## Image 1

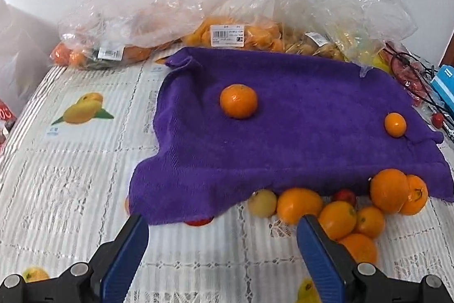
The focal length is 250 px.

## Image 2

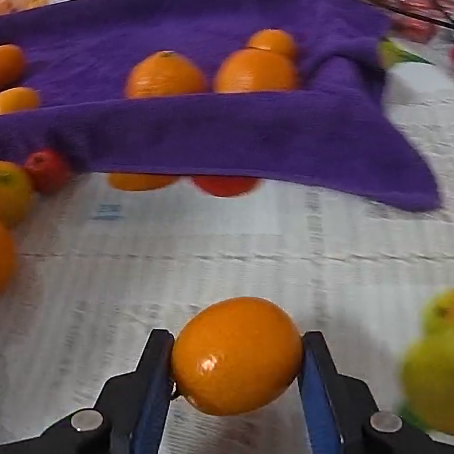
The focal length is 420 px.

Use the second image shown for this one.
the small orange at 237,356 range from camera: 101 mm
